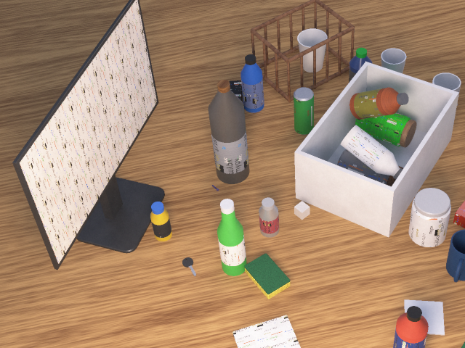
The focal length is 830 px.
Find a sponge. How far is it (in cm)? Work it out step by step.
Pixel: (267, 275)
Edge pixels: (254, 260), (281, 291)
Size in pixels = √((281 − 254)² + (291 − 260)²) = 41 px
Real size ≈ 10.1 cm
Depth = focal length × real size / size in pixels = 830 × 10.1 / 41 = 204.5 cm
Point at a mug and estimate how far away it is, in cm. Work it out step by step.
Pixel: (456, 257)
Edge pixels: (455, 233), (455, 281)
Size in pixels = 281 − 233 = 48 px
Real size ≈ 11.3 cm
Depth = focal length × real size / size in pixels = 830 × 11.3 / 48 = 195.4 cm
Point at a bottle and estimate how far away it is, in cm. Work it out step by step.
Pixel: (411, 329)
Edge pixels: (396, 325), (427, 330)
Size in pixels = √((427 − 396)² + (330 − 325)²) = 31 px
Real size ≈ 6.4 cm
Depth = focal length × real size / size in pixels = 830 × 6.4 / 31 = 171.4 cm
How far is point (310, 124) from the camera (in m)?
2.241
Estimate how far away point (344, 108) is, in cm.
215.5
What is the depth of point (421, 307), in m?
1.868
